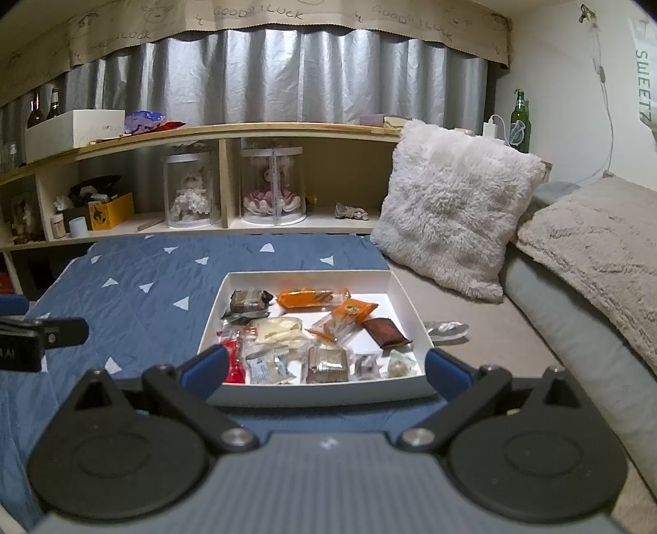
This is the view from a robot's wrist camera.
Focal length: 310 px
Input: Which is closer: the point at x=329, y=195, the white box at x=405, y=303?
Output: the white box at x=405, y=303
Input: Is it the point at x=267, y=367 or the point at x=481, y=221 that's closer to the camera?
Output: the point at x=267, y=367
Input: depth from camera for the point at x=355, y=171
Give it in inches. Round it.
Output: around 40 inches
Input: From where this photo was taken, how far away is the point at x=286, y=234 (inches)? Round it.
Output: around 31 inches
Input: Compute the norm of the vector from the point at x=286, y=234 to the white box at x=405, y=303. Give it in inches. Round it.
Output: around 16 inches
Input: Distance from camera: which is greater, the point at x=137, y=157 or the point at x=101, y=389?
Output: the point at x=137, y=157
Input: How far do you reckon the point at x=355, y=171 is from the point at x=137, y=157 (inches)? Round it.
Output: around 33 inches
